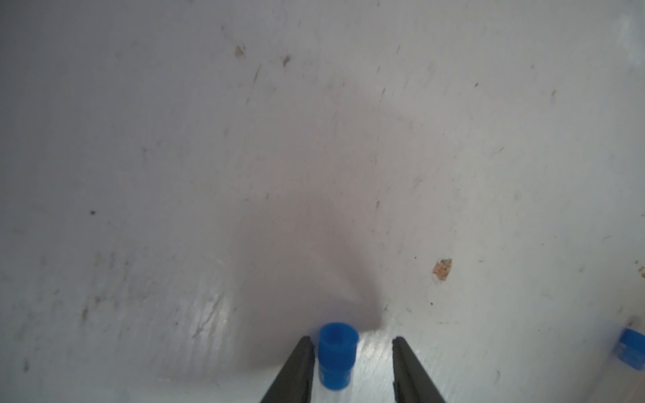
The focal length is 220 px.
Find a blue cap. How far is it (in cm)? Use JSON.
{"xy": [339, 336], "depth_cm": 9.5}
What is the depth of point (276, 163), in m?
0.09
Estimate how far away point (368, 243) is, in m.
0.10
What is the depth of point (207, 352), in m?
0.09
